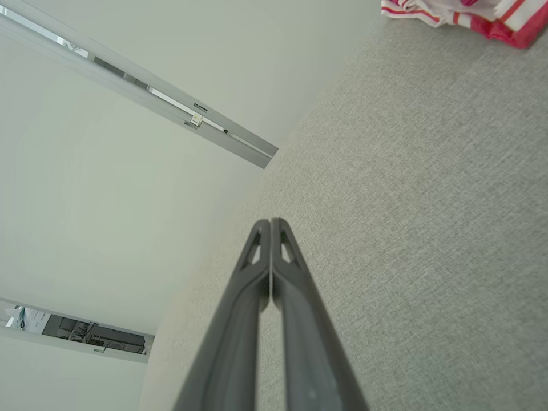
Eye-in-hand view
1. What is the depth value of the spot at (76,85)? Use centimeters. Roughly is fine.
Approximately 65 cm.
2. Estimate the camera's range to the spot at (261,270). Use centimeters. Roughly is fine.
Roughly 8 cm.
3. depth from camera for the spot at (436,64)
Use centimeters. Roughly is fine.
Looks like 22 cm.
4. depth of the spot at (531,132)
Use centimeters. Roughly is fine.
Estimated at 15 cm.
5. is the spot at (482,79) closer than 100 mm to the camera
No.
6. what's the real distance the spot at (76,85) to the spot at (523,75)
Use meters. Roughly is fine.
approx 0.81 m
